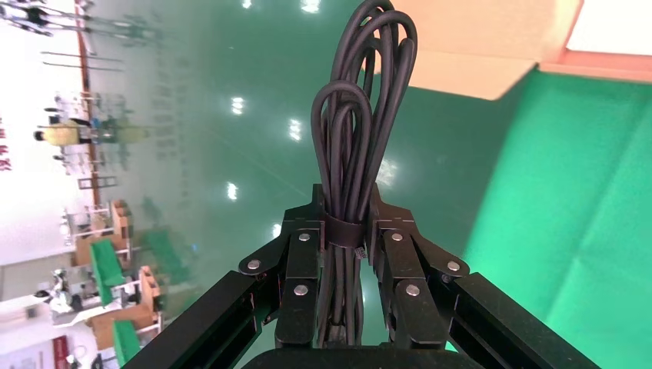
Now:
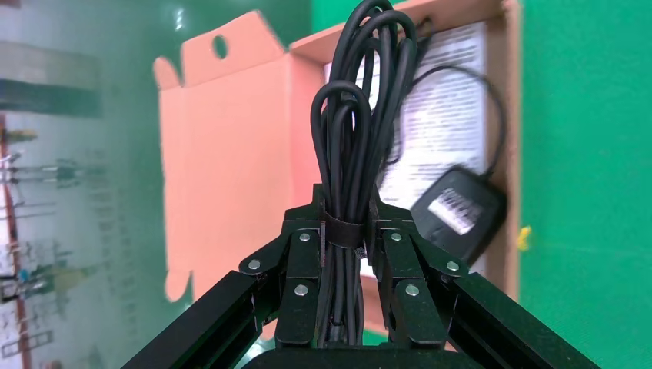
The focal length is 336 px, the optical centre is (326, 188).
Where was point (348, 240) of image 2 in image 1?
moved
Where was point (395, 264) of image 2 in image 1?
on the gripper
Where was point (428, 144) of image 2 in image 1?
out of view
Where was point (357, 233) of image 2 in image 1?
moved
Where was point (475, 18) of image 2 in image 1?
out of view
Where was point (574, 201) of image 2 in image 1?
out of view
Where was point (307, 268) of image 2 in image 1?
on the gripper
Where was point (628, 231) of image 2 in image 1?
out of view
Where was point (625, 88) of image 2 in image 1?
out of view
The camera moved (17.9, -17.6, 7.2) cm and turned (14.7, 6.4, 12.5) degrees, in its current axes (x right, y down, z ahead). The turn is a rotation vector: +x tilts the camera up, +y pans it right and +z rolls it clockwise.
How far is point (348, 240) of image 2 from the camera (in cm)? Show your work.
In image 1: it moved, so can't triangulate
Depth by eye ≈ 14.3 cm
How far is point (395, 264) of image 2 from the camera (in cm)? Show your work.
In image 1: it moves with the camera, so can't triangulate
Depth by eye ≈ 10.6 cm
